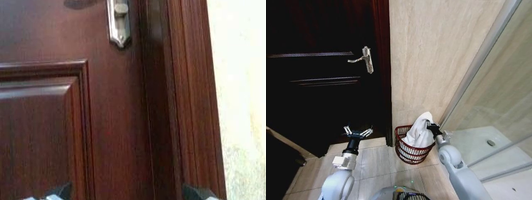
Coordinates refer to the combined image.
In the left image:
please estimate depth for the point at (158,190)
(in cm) 42.4 centimeters.
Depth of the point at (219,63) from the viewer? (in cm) 41.1 centimeters.
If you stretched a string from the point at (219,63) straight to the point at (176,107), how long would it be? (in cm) 10.1 centimeters.
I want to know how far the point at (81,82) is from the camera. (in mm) 436 millimeters.
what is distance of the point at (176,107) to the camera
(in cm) 38.0 centimeters.
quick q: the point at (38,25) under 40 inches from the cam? Yes.
